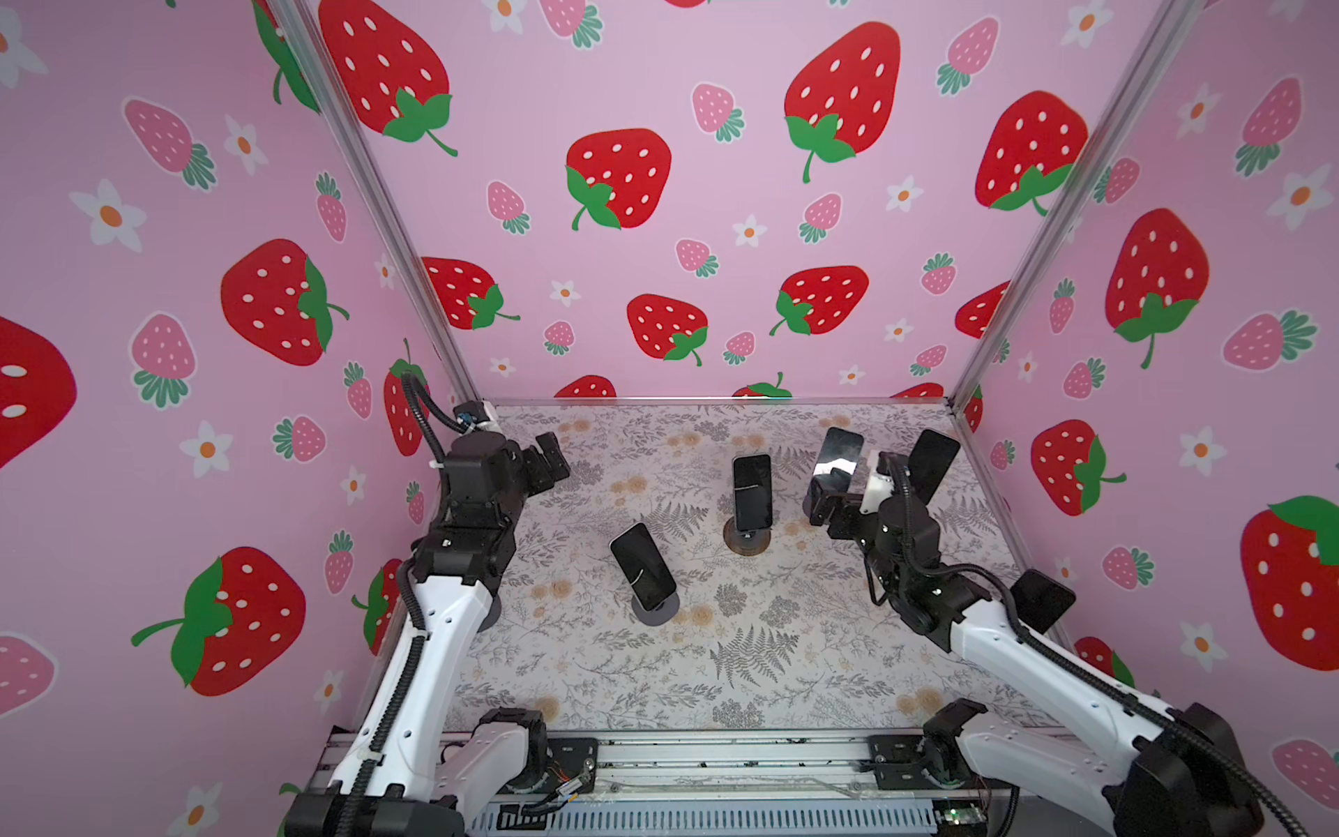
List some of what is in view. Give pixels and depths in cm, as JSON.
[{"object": "grey stand", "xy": [656, 616], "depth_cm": 89.9}, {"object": "black phone centre wood stand", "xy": [752, 476], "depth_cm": 90.9}]
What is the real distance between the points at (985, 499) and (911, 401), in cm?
30.0
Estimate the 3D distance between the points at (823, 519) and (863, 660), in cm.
28.8
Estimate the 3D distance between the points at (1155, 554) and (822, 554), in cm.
49.3
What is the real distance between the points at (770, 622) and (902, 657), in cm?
22.4
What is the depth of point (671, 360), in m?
1.180
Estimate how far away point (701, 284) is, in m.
1.035
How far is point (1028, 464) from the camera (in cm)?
101.6
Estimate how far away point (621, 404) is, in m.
1.245
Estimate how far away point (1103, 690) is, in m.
0.460
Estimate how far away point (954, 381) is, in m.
1.243
